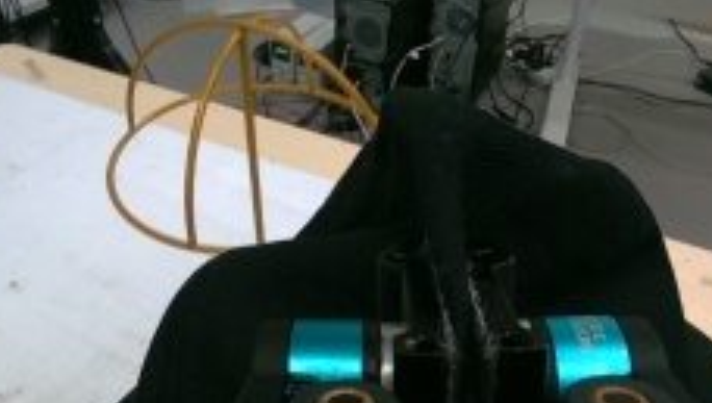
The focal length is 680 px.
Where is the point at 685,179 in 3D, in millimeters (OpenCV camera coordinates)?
(874, -57, 1792)

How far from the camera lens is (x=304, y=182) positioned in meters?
0.665

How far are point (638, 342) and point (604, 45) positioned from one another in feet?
8.345

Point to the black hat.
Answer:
(488, 189)

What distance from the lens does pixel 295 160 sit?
2.301 ft

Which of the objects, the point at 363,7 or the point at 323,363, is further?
the point at 363,7

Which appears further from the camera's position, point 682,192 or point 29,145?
point 682,192

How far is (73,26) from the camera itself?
166.9cm

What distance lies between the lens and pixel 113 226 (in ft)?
2.010

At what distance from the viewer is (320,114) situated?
1.992 meters

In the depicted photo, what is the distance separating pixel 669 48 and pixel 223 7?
162.8 cm

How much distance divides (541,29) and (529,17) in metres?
0.112

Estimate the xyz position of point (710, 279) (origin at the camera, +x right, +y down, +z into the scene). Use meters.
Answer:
(0.307, 0.068, 0.577)

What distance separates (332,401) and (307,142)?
66.7 centimetres

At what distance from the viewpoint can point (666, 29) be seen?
2529mm

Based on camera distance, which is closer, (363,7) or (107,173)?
(107,173)

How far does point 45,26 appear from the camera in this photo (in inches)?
92.63

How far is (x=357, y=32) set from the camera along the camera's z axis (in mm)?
1862
